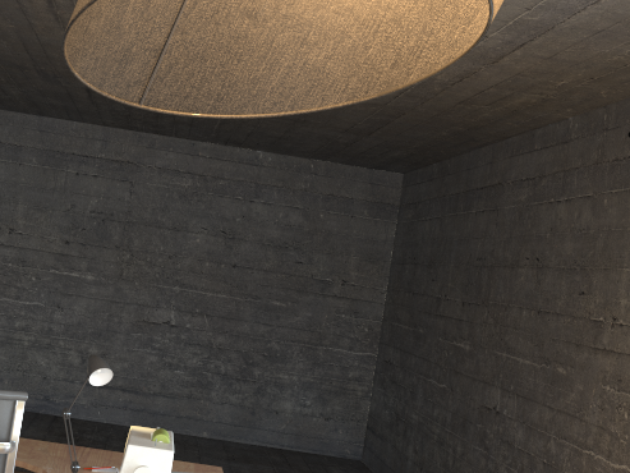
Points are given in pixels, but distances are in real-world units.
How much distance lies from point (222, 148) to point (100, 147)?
1.09 meters

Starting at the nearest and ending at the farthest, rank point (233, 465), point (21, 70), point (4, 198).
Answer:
1. point (21, 70)
2. point (233, 465)
3. point (4, 198)

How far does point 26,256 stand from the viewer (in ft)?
32.2

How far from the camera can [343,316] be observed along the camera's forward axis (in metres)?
10.2

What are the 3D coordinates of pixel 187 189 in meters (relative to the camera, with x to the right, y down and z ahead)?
(-1.14, -0.42, 10.01)

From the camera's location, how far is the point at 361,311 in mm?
10204

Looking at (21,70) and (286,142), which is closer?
(21,70)

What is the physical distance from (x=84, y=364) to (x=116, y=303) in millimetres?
608

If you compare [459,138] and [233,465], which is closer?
[459,138]

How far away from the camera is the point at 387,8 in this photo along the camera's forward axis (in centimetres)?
123

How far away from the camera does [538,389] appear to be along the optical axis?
6.03 metres

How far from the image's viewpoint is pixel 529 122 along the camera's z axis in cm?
650

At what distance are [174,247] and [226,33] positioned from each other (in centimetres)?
882

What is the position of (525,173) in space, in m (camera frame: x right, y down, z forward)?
(1.24, -0.38, 6.79)

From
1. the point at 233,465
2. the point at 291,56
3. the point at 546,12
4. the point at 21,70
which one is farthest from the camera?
the point at 233,465

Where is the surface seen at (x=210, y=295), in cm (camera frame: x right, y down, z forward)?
(-94, 53, 1002)

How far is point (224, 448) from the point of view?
9591 mm

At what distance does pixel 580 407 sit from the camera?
544cm

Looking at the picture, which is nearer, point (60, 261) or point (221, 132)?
point (221, 132)

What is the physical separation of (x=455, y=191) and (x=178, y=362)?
3.12 metres

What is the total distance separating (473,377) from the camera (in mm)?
7199

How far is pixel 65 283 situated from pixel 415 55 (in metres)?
8.96

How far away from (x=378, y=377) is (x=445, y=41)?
892 centimetres
